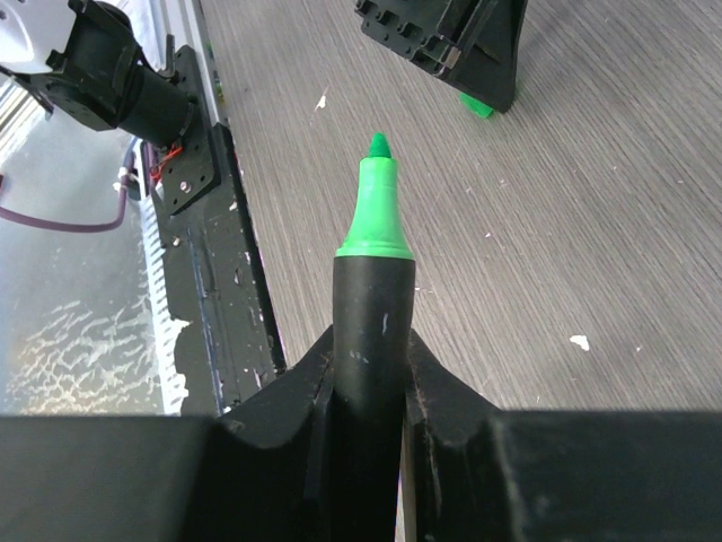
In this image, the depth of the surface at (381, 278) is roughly 9.2 cm.
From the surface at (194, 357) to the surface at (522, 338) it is 27.4 cm.
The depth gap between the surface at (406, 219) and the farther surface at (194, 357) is 8.1 cm.
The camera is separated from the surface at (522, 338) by 26.8 cm.
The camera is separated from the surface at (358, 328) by 9.3 cm.
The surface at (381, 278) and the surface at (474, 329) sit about 20.7 cm from each other.
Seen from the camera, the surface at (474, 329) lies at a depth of 28.6 cm.
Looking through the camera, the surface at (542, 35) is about 30.8 cm away.
